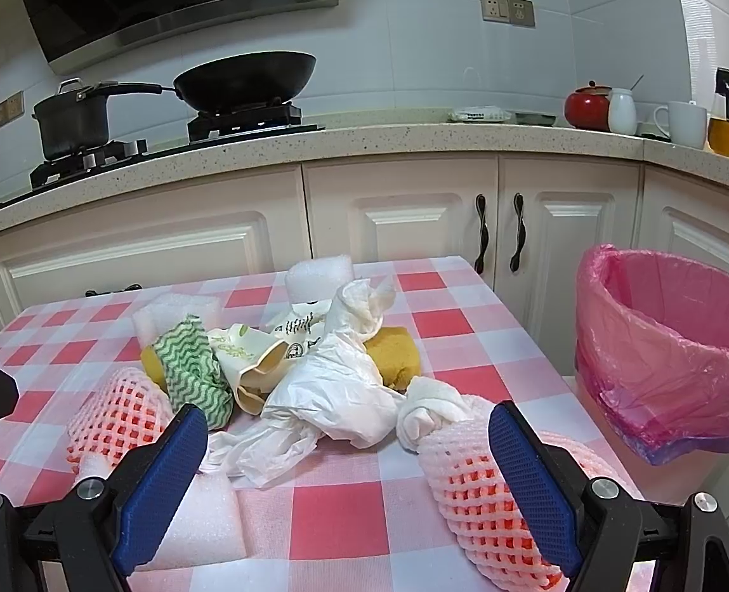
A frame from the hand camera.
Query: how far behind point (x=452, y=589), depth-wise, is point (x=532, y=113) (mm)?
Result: around 869 millimetres
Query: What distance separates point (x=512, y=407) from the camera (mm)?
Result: around 106 millimetres
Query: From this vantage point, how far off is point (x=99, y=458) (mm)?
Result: around 179 millimetres
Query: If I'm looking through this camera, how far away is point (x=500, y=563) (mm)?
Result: around 151 millimetres
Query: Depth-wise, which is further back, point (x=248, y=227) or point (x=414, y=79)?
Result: point (x=414, y=79)
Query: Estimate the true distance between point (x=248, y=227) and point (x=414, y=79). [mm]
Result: around 738 millimetres
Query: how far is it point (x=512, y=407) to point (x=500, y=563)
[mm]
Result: around 111 millimetres
